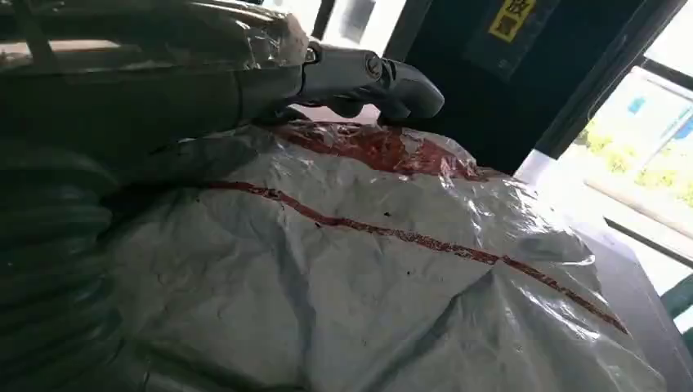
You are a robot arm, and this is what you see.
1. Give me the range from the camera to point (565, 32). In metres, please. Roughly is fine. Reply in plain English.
The distance from the camera to point (565, 32) is 0.28 m.
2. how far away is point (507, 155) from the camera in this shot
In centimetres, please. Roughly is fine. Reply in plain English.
Measured from the camera, point (507, 155) is 33 cm away.
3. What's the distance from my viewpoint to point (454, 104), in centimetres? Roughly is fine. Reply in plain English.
Point (454, 104) appears at a camera distance of 33 cm.
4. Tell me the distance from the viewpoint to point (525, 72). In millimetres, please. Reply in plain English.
Point (525, 72) is at a depth of 298 mm.
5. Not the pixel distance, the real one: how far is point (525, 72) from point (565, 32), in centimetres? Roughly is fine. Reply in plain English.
Between point (525, 72) and point (565, 32), the distance is 4 cm.
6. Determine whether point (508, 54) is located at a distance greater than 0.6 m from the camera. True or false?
false
